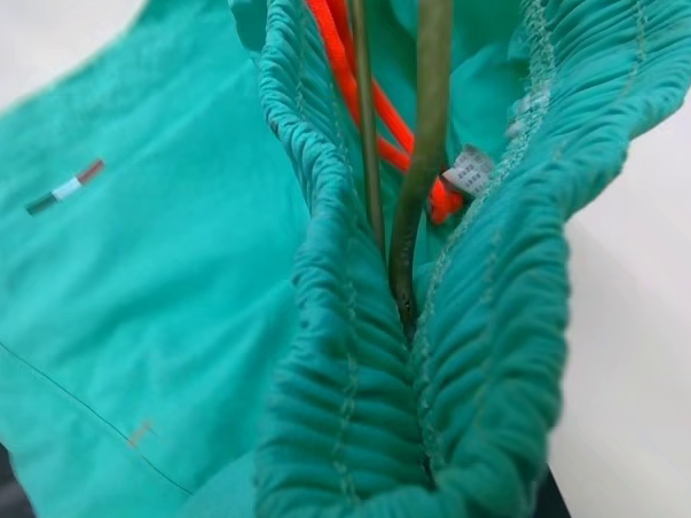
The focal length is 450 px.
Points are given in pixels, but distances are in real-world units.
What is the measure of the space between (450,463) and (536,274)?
0.033m

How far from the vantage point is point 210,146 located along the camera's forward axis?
0.819 feet

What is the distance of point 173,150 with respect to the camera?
250 millimetres

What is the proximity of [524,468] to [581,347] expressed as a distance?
0.462 ft

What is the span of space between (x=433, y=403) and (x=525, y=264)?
0.027 metres

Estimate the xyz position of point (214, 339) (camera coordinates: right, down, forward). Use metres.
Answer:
(-0.059, 0.036, 0.201)

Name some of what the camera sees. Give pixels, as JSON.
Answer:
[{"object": "small white tag", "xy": [472, 170]}, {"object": "orange drawstring", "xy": [395, 125]}, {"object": "wire hanger", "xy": [430, 102]}]

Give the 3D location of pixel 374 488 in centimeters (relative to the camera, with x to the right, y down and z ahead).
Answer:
(0.4, 3.6, 7.0)

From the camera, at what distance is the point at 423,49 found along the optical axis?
8.5 cm

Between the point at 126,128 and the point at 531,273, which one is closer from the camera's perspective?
the point at 531,273

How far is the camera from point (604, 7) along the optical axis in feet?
0.301

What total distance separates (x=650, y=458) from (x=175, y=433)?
18.9 centimetres

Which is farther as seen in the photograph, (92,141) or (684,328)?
(92,141)

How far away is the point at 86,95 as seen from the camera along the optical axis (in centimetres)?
29.3

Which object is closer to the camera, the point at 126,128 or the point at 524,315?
the point at 524,315

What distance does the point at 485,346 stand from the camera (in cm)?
7.2

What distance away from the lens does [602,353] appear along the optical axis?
0.183m

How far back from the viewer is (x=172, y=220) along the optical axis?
0.762ft
